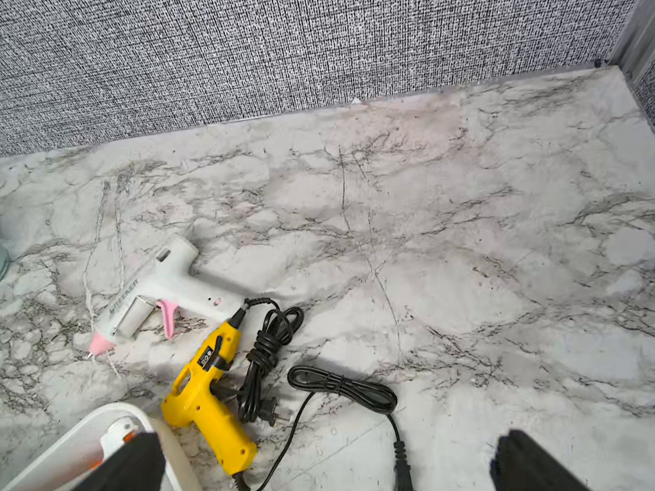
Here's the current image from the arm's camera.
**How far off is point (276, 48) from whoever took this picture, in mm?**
495 mm

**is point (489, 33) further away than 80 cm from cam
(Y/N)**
N

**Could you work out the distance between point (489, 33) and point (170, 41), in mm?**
426 mm

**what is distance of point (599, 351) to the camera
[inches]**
13.4 in

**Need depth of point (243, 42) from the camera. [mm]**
493 mm

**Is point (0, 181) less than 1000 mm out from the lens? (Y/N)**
Y

